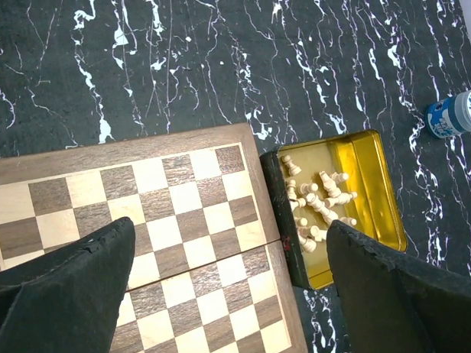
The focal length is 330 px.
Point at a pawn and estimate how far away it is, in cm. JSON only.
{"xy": [293, 168], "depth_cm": 42.0}
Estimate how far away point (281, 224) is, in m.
0.39
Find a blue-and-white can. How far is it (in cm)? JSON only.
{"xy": [458, 114], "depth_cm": 51.5}
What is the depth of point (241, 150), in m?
0.38
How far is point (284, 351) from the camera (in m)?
0.38
